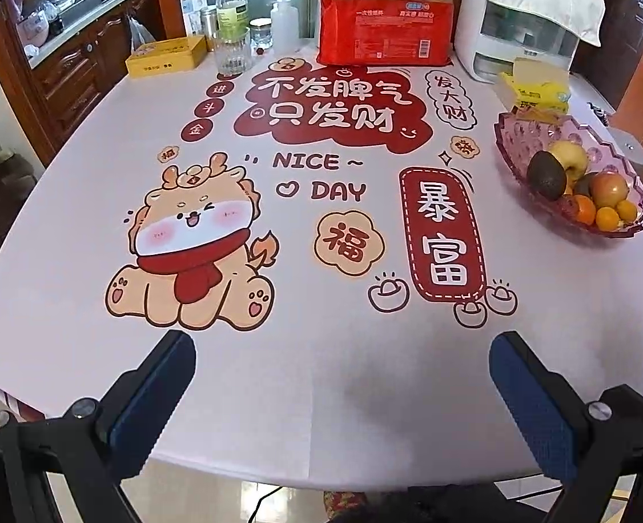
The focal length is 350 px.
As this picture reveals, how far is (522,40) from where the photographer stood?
521 mm

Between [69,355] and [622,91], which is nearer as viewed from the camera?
[69,355]

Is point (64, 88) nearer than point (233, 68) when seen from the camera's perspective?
No

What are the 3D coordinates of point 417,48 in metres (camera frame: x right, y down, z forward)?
(0.196, -0.438, 0.613)

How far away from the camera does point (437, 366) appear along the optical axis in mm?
325

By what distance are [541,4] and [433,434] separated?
72.0 cm

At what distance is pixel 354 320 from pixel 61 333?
13.88 inches

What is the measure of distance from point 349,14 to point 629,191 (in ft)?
1.93

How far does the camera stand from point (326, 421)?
29.9 centimetres

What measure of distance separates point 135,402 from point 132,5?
2.25m

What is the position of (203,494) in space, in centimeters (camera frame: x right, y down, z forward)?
(-36.7, 71.8, 86.0)

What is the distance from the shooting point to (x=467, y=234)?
41.0 cm

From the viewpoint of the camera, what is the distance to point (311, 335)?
0.34 meters

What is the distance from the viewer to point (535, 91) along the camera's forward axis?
20.55 inches

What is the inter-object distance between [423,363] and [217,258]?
25.2 cm

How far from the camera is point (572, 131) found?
460 millimetres

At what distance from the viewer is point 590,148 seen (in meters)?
0.45

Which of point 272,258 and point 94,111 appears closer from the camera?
point 272,258

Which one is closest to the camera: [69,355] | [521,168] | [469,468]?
[469,468]

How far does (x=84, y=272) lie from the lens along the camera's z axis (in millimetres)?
382

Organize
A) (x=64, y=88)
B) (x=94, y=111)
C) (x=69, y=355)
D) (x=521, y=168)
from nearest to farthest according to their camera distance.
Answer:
(x=69, y=355) → (x=521, y=168) → (x=94, y=111) → (x=64, y=88)

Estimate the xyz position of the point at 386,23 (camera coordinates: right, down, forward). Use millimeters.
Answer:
(123, -460, 562)

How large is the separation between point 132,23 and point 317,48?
61.02 inches
